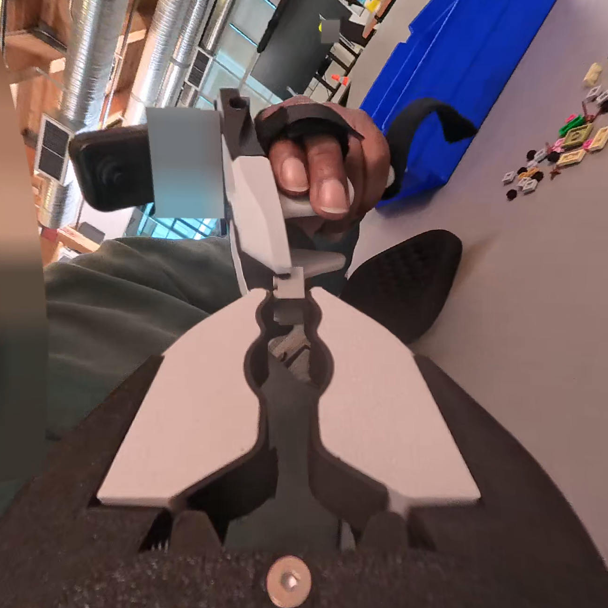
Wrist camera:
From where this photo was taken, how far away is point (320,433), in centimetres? Its depth is about 7.4 centimetres.
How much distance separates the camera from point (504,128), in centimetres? It's 39.9 centimetres away.
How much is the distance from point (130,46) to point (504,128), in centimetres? It comes to 612.8 centimetres.
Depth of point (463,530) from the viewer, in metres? I'd say 0.059 metres.
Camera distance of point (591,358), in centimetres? About 19.4 centimetres from the camera.
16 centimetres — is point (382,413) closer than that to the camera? yes
